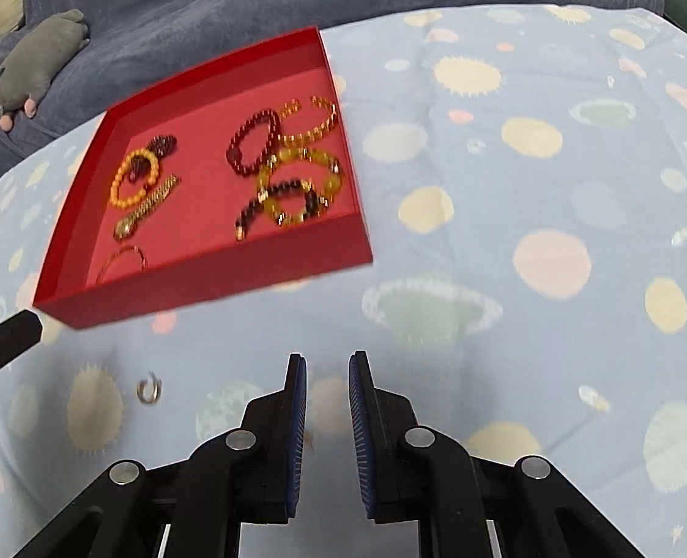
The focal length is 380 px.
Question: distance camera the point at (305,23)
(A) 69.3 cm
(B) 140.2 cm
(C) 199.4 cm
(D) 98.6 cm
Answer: A

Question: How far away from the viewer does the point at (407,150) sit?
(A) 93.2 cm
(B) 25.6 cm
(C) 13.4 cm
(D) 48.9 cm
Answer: B

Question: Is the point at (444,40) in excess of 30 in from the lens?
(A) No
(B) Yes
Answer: A

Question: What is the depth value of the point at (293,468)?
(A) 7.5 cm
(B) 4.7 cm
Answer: A

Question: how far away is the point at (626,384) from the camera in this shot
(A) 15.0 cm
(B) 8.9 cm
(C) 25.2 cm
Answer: A

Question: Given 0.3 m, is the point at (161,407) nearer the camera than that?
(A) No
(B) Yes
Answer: B

